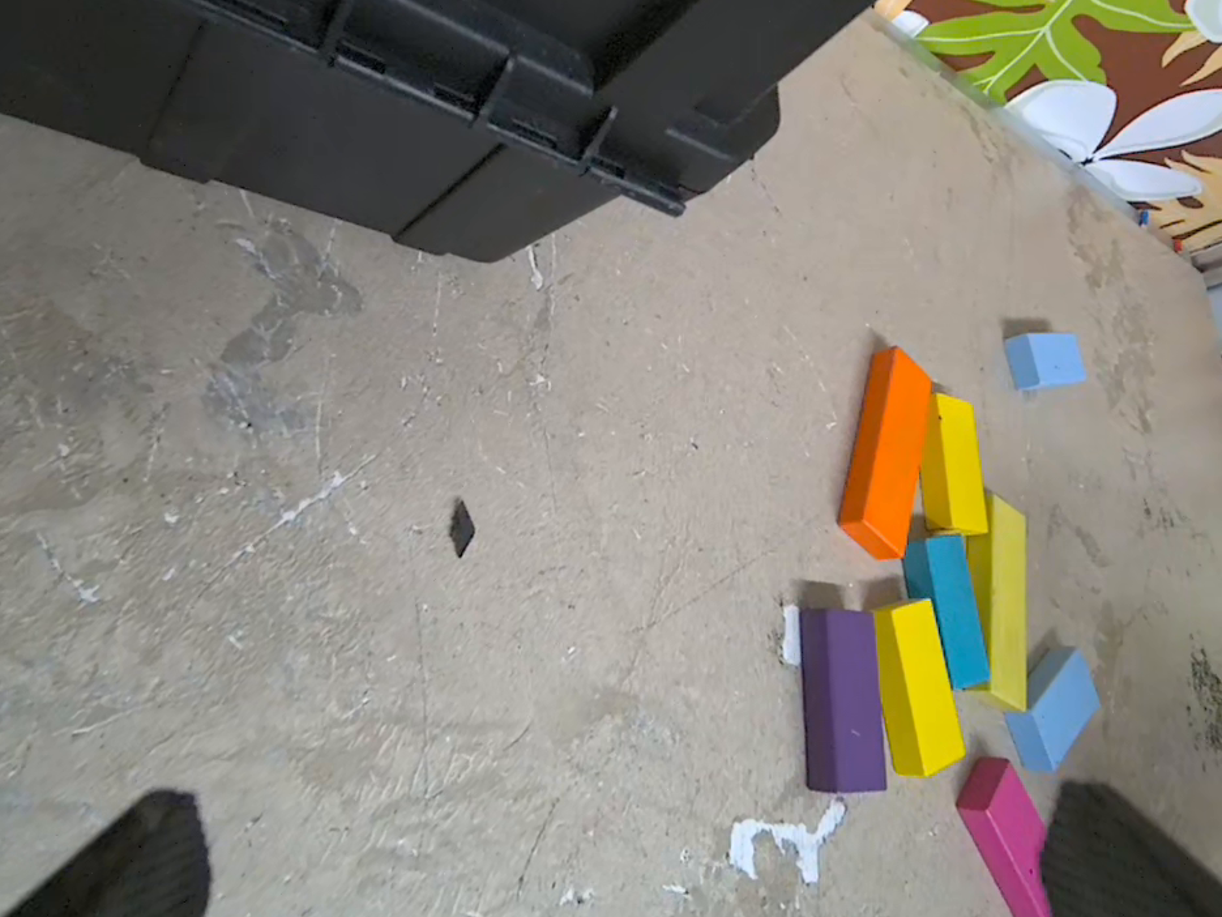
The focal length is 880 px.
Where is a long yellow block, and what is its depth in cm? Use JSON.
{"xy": [956, 489], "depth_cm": 41.3}
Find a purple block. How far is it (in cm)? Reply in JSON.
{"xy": [844, 673], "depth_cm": 33.1}
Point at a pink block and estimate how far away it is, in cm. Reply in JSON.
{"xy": [1000, 815], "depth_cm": 36.9}
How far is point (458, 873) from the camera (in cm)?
23.7
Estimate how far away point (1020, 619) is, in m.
0.418
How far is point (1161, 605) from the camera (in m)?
0.549
